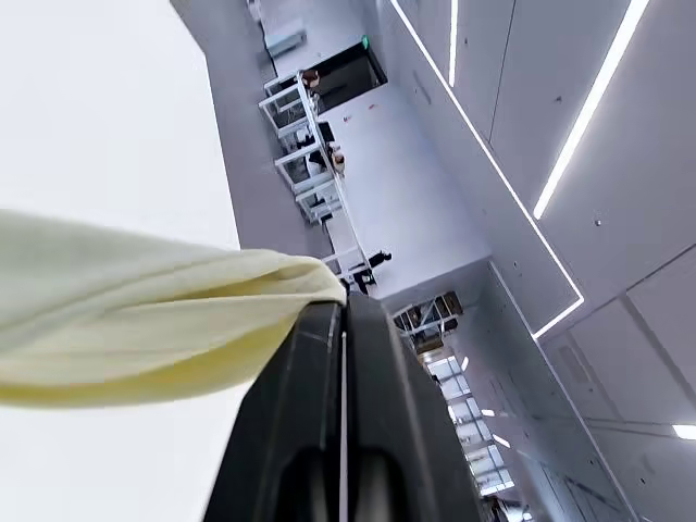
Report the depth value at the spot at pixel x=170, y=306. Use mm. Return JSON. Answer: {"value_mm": 100}
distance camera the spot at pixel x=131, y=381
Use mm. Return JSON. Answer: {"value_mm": 105}
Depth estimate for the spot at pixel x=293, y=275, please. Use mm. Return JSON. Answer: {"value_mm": 101}
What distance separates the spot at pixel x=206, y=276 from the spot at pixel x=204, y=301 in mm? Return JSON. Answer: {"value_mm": 8}
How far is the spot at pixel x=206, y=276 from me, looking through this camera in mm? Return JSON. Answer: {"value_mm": 100}
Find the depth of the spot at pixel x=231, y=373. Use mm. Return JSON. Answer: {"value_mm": 104}
